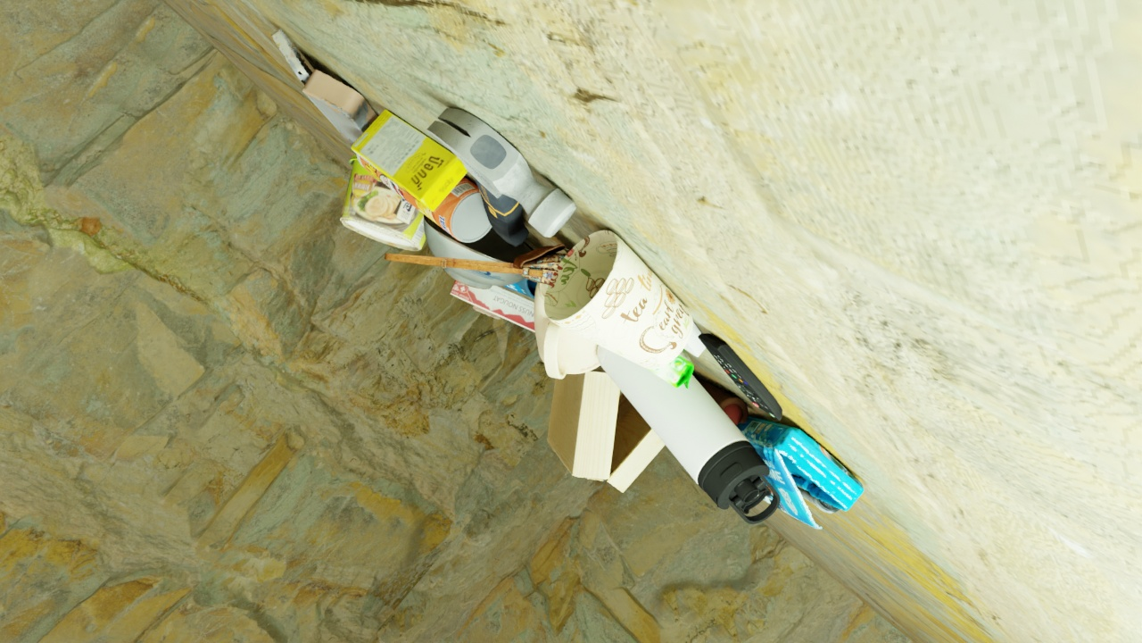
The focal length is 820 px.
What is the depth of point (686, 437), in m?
0.797
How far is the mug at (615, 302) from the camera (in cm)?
65.6
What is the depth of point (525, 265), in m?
0.772
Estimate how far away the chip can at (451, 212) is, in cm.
97.0
